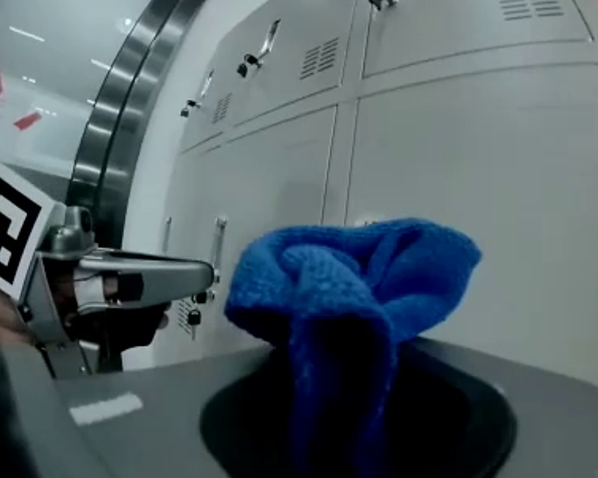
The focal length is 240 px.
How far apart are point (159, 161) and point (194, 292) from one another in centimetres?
63.9

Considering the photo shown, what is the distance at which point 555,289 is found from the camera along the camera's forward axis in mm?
108

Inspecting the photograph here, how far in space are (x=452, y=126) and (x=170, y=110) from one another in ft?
2.650

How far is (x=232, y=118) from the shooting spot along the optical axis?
470mm

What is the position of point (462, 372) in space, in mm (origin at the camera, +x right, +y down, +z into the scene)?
(45, 41, 55)

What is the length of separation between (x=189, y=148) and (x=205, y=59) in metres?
0.387

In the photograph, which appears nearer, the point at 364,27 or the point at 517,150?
the point at 517,150

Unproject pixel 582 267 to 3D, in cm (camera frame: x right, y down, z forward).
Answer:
(19.3, 2.8, 9.4)

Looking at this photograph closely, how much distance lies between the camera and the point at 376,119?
229 mm

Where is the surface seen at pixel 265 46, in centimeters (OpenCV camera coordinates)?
(-9.7, -41.4, 44.5)

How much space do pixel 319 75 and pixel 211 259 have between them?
351mm

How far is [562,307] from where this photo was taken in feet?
0.340

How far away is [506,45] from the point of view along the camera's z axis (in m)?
0.129

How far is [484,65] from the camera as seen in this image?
14.7cm

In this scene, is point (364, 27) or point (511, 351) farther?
point (364, 27)

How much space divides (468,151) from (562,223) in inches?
3.83

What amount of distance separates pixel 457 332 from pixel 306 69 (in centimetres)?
40.2

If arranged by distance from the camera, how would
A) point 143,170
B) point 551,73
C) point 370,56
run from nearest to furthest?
point 551,73
point 370,56
point 143,170

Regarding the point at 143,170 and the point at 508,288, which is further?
the point at 143,170

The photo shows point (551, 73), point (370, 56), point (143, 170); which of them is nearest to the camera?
point (551, 73)

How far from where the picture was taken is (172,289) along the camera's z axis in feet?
0.624

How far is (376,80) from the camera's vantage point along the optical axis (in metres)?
0.234

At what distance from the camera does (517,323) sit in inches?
4.97
